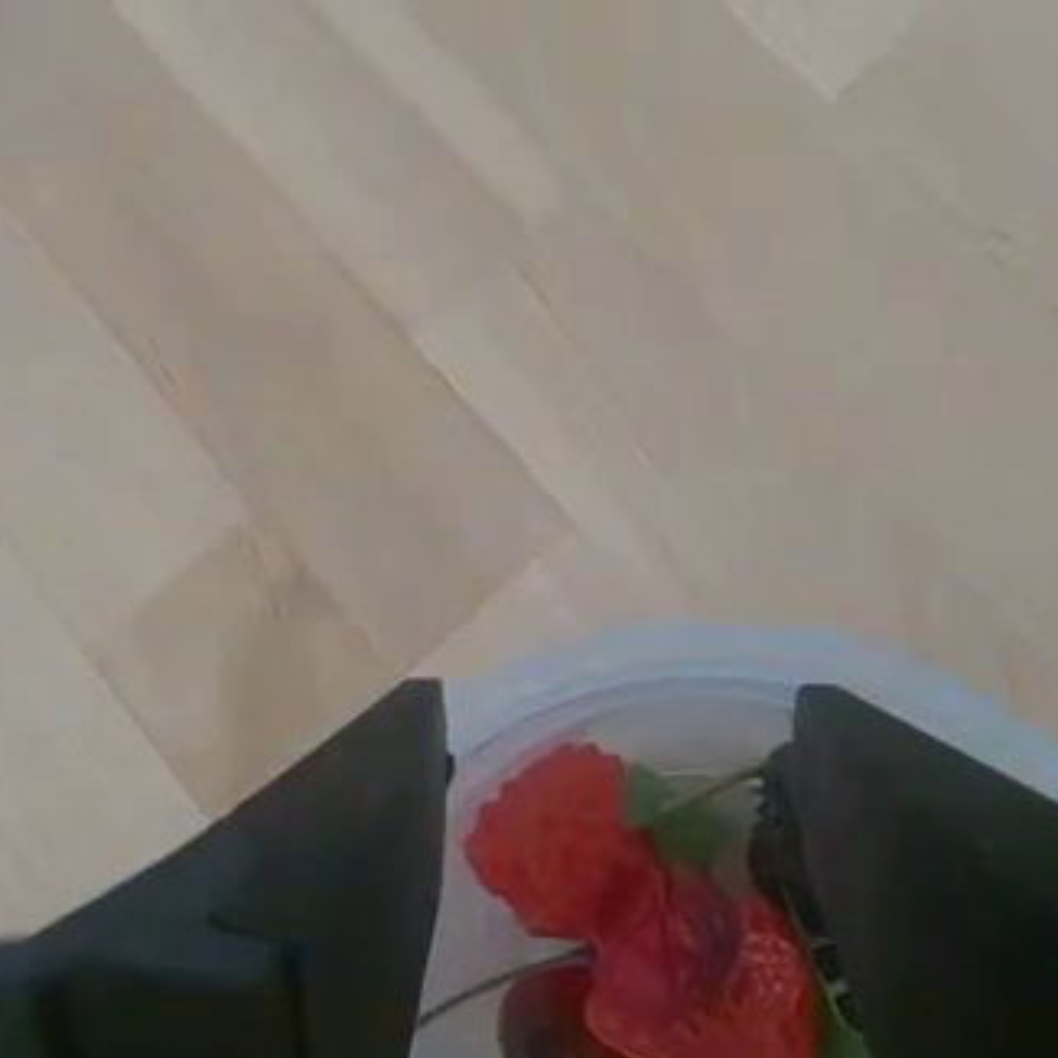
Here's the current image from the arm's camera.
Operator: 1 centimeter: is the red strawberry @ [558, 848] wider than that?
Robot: yep
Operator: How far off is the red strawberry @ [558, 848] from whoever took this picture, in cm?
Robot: 16.1 centimeters
